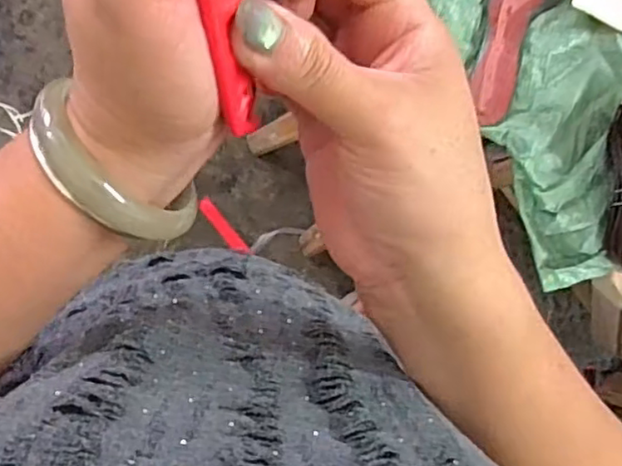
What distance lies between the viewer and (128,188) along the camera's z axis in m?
0.212

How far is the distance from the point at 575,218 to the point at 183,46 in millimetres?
640

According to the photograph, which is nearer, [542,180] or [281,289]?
[281,289]

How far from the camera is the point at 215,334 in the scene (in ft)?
0.930

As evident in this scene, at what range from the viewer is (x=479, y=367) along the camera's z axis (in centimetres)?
24.5

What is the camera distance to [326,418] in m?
0.225

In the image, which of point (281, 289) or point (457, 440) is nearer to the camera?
point (457, 440)

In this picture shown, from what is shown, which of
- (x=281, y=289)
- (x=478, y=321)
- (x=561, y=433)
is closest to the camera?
(x=478, y=321)

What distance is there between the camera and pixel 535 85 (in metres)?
0.721

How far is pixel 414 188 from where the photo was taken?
0.206 meters

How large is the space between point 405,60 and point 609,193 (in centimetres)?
57.9

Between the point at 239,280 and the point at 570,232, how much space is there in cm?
49.8

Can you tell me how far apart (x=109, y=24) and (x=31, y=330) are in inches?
5.71

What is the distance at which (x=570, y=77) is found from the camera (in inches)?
28.47

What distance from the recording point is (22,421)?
0.576 ft

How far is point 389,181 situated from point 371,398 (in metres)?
0.089

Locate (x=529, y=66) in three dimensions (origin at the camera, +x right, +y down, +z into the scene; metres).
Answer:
(0.234, -0.179, 0.718)

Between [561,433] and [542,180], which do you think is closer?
[561,433]

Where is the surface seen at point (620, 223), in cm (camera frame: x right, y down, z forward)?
(32.4, -0.8, 69.7)

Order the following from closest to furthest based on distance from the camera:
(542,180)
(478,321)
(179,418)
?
1. (179,418)
2. (478,321)
3. (542,180)

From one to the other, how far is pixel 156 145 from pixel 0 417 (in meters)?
0.094

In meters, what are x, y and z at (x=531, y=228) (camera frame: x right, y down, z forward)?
(0.245, -0.004, 0.732)

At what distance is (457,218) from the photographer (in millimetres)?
216
